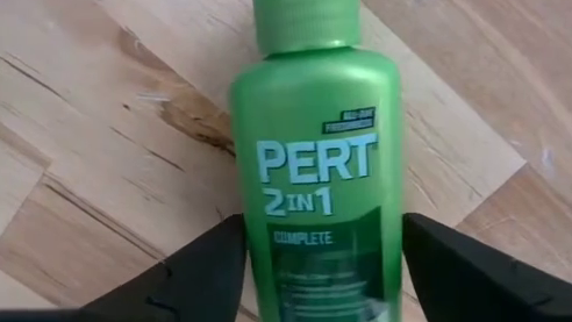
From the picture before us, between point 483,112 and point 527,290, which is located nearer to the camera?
point 527,290

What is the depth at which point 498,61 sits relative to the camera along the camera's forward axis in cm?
9.3

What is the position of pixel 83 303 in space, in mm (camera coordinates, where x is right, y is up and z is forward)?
(-66, -47, 124)

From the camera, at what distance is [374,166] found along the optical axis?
0.263ft

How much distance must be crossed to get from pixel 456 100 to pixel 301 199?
0.163 ft

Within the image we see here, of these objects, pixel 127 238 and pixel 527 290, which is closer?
pixel 527 290

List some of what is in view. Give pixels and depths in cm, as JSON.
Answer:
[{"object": "green bottle", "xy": [315, 173], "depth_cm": 7.9}]

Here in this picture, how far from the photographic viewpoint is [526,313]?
5.8cm

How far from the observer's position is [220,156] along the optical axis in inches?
4.17

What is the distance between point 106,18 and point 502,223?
4.75 inches

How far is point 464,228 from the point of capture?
0.107m

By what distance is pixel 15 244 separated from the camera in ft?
0.390

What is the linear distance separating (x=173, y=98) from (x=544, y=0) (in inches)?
3.77

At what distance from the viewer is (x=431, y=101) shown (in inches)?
3.83

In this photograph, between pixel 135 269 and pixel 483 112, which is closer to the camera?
pixel 483 112

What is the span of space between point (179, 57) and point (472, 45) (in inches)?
2.93

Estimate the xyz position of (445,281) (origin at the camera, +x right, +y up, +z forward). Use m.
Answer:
(0.035, -0.026, 0.082)

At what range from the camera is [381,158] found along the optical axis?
3.16 inches
